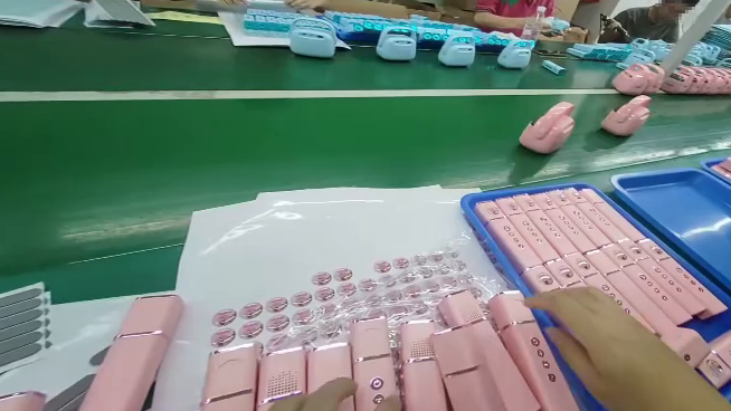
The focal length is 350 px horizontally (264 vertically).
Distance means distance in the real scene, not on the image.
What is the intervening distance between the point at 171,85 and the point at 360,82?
48.4 cm

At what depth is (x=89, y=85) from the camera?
95.0 centimetres

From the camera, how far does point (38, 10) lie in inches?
36.61

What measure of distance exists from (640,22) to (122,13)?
8.550 feet

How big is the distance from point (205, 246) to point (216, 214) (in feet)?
0.170

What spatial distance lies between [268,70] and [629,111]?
3.184 feet

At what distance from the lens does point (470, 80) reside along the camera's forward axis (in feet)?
3.571

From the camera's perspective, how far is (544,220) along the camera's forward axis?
0.428 meters

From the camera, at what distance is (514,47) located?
3.145 feet

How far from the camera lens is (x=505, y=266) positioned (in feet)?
1.256

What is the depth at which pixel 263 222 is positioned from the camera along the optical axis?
1.459 ft

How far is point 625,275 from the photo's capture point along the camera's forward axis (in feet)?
1.231

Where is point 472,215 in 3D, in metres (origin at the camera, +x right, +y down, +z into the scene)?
(0.134, 0.018, 0.426)

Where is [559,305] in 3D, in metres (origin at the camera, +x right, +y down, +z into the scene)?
(0.144, 0.098, 0.253)

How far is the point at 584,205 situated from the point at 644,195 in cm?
23.0

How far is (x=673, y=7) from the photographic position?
1461 millimetres

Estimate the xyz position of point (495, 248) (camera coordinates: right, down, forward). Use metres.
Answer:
(0.150, 0.065, 0.394)
